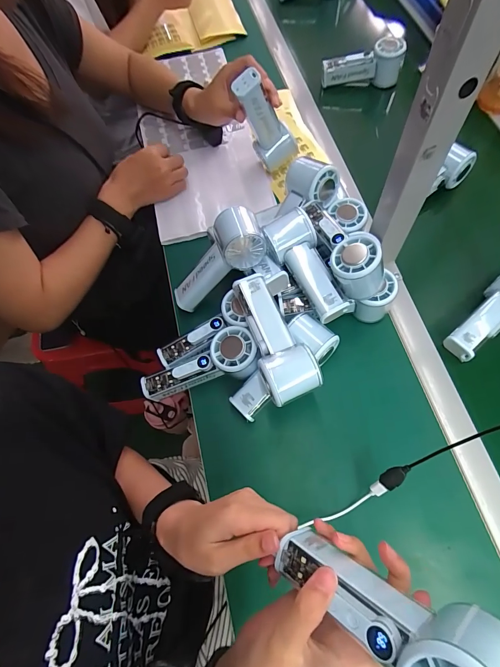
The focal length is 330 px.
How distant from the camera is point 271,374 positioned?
361 millimetres

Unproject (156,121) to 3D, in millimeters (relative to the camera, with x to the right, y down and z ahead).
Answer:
(-173, -400, 681)

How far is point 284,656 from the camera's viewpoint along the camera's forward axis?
0.186 meters

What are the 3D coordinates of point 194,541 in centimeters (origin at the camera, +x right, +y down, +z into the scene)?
(-4.3, 16.5, 25.7)

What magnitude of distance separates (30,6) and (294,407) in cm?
65.9

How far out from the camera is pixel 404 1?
1.051 meters

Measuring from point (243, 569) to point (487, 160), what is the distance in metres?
0.962

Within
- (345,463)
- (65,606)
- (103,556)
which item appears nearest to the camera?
(65,606)

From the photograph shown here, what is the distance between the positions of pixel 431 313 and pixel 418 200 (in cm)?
85.6

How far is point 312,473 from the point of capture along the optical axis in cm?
38.7

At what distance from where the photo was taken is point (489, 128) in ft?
2.288

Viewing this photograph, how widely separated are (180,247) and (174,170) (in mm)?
122

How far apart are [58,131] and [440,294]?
3.594ft

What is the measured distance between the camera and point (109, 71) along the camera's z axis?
0.662 meters

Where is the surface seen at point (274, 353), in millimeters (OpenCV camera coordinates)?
(29, 24, 373)

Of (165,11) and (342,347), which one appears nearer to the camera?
(342,347)

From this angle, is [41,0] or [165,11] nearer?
[41,0]

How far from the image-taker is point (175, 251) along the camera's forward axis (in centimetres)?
57.3

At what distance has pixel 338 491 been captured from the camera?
1.218ft

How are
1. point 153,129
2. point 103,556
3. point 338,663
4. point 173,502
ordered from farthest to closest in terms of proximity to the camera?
1. point 153,129
2. point 173,502
3. point 103,556
4. point 338,663

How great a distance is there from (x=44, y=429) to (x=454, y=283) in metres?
1.153

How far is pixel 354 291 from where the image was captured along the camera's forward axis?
1.331 feet

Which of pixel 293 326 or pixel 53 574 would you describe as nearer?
pixel 53 574
